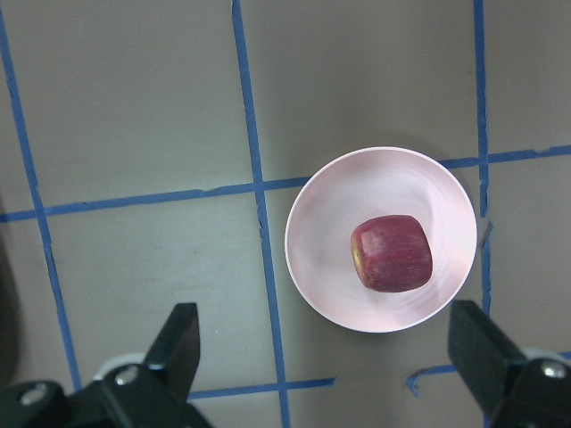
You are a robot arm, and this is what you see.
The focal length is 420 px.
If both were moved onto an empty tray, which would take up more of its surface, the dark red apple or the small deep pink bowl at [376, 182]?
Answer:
the small deep pink bowl
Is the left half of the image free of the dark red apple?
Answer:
yes
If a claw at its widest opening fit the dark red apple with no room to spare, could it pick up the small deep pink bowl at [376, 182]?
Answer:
no
